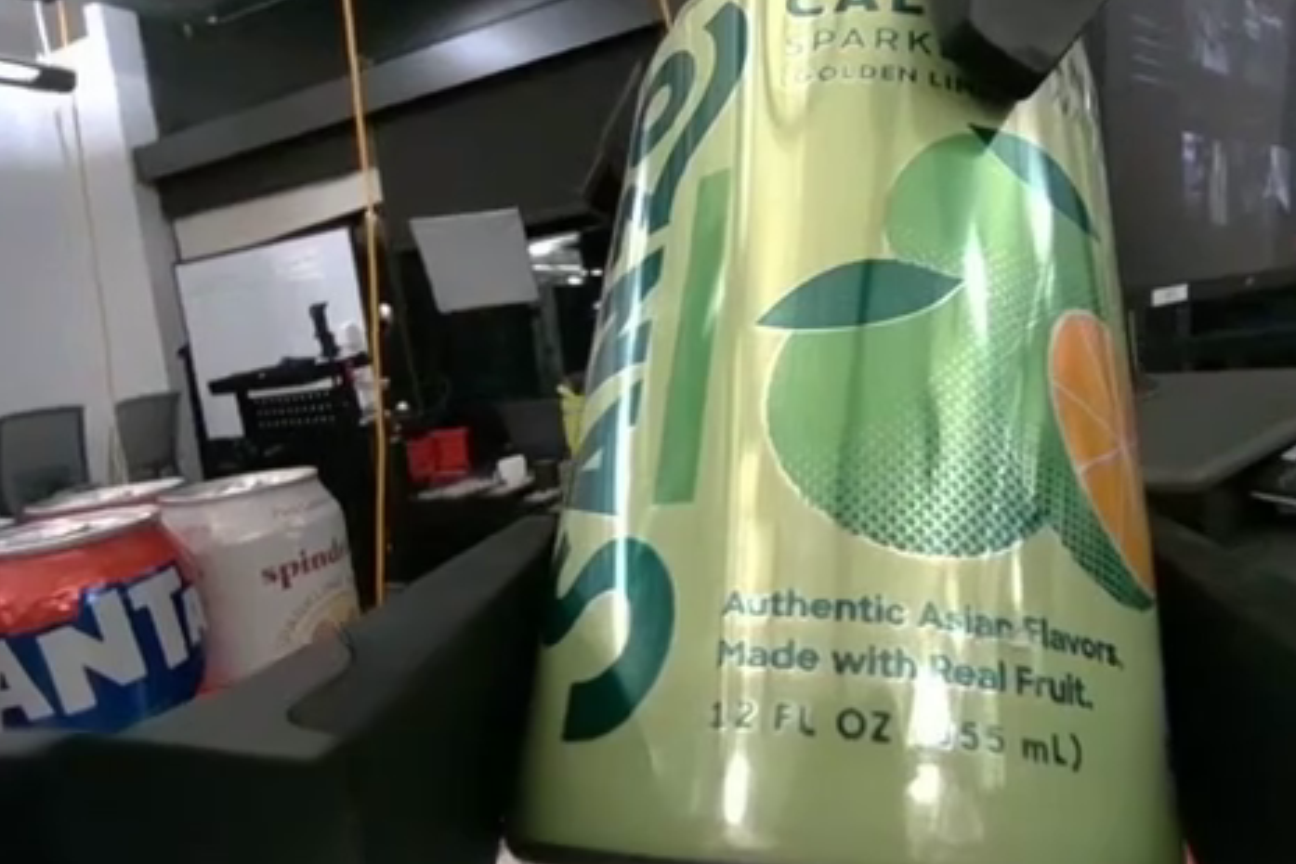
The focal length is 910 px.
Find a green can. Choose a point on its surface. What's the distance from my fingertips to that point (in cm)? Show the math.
Where the fingertips would meet: at (810, 553), depth ≈ 11.0 cm
Green can: at (851, 684), depth ≈ 6.8 cm
Ahead = object depth − fingertip depth = 6.8 − 11.0 = -4.2 cm
Right of the fingertips ≈ -0.1 cm
Down from the fingertips ≈ 0.3 cm
Total distance = √(ahead² + right² + down²) = √((-4.2)² + (-0.1)² + 0.3²) = 4.2 cm
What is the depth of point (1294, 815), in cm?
7.1
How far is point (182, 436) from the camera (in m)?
3.899
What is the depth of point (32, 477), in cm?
336.5
